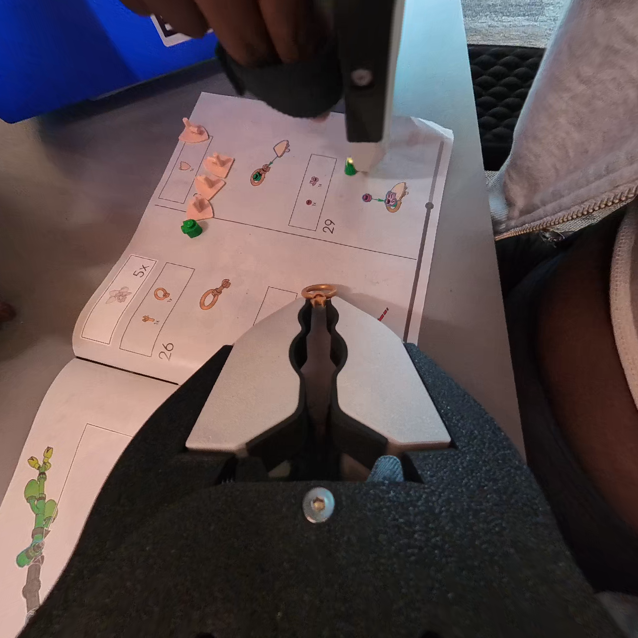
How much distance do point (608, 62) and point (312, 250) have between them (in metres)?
0.14

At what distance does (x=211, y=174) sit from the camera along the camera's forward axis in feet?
0.57

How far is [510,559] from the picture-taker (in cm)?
4.3

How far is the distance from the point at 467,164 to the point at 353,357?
0.512 ft

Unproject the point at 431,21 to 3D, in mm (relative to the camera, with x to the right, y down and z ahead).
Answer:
(84, -222, 199)

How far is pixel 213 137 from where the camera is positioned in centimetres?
18.0

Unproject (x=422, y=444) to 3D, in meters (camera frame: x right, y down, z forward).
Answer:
(0.025, 0.030, 0.063)

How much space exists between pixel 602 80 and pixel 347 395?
158 millimetres

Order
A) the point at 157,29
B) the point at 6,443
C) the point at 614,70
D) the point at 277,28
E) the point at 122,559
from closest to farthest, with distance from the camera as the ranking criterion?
1. the point at 122,559
2. the point at 277,28
3. the point at 614,70
4. the point at 6,443
5. the point at 157,29

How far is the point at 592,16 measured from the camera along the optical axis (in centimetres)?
10.2

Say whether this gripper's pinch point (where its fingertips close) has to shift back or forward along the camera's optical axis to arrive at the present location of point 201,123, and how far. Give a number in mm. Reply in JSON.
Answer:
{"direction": "forward", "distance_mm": 40}

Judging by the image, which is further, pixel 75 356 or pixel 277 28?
pixel 75 356

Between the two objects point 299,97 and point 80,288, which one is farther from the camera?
point 80,288

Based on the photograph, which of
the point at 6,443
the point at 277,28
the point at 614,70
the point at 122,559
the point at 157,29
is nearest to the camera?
the point at 122,559

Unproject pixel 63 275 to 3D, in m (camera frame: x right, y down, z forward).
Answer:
(-0.150, -0.025, 0.157)

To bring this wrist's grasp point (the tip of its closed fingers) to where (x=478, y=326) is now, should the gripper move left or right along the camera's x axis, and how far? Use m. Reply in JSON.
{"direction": "right", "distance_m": 0.084}

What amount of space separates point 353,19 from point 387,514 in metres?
0.11

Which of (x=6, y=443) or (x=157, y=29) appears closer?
(x=6, y=443)

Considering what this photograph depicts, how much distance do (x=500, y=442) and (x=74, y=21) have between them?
0.886 feet

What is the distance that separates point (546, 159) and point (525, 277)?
0.14 meters

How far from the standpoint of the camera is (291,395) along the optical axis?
76mm

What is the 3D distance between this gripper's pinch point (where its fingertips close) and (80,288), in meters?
0.14

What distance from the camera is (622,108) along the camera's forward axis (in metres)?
0.10

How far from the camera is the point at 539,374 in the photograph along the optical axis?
0.18 m

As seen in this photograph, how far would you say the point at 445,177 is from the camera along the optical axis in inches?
6.48

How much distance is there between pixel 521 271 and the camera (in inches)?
10.08

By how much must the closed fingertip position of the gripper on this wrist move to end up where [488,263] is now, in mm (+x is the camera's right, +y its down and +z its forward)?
(95, -22, 6)
